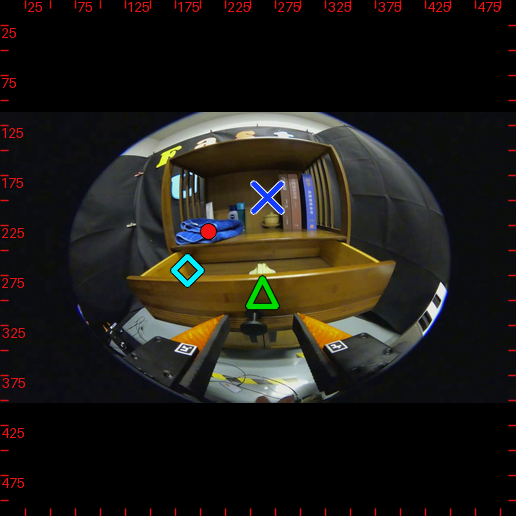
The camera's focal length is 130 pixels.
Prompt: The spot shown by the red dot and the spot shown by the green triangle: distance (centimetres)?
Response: 28.7 centimeters

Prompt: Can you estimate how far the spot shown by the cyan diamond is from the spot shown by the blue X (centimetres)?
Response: 53.1 centimeters

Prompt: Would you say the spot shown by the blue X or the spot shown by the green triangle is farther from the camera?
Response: the spot shown by the blue X

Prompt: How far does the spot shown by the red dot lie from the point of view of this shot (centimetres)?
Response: 35.2 centimeters

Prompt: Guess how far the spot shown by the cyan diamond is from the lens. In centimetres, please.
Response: 37.7 centimeters

